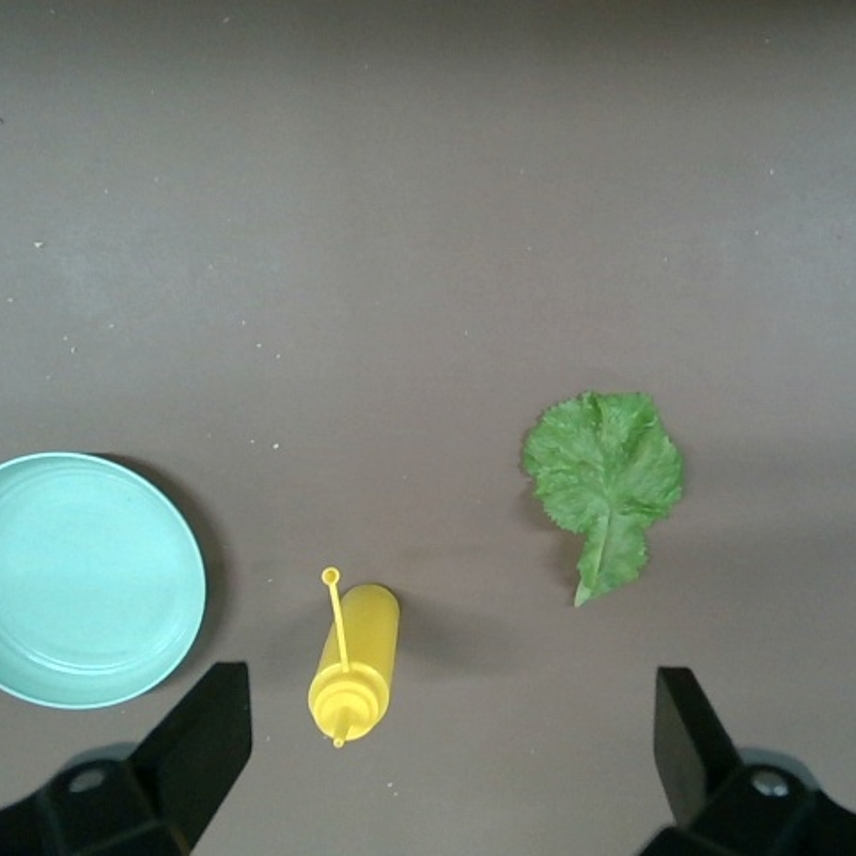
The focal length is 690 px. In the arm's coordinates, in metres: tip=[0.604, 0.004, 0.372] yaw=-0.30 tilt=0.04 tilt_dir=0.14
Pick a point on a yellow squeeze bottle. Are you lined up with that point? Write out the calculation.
Yellow squeeze bottle: pixel (355, 664)
Spot straight below the gripper: (470, 459)
Gap right in the picture ≈ -0.069 m
Gap up in the picture ≈ -0.102 m
Picture right, in the arm's axes = (cos(yaw), sin(yaw)) = (cos(-0.30), sin(-0.30)) = (0.955, -0.296)
Picture up, in the arm's axes = (-sin(yaw), cos(yaw)) = (0.296, 0.955)
Move = gap right × picture right + gap up × picture up = -0.069 × (0.955, -0.296) + (-0.102) × (0.296, 0.955) = (-0.096, -0.077) m
Goal = tip + move = (0.604, 0.004) + (-0.096, -0.077) = (0.508, -0.073) m
Length of the move = √((-0.096)² + (-0.077)²) = 0.123 m
Lined up (within 0.02 m)? 0.123 ≥ 0.02, so no
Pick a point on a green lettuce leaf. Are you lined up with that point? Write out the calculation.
Green lettuce leaf: pixel (605, 475)
Spot straight below the gripper: (470, 459)
Gap right in the picture ≈ 0.103 m
Gap up in the picture ≈ -0.013 m
Picture right, in the arm's axes = (cos(yaw), sin(yaw)) = (cos(-0.30), sin(-0.30)) = (0.955, -0.296)
Picture up, in the arm's axes = (-sin(yaw), cos(yaw)) = (0.296, 0.955)
Move = gap right × picture right + gap up × picture up = 0.103 × (0.955, -0.296) + (-0.013) × (0.296, 0.955) = (0.095, -0.043) m
Goal = tip + move = (0.604, 0.004) + (0.095, -0.043) = (0.699, -0.039) m
Length of the move = √(0.095² + (-0.043)²) = 0.104 m
Lined up (within 0.02 m)? 0.104 ≥ 0.02, so no
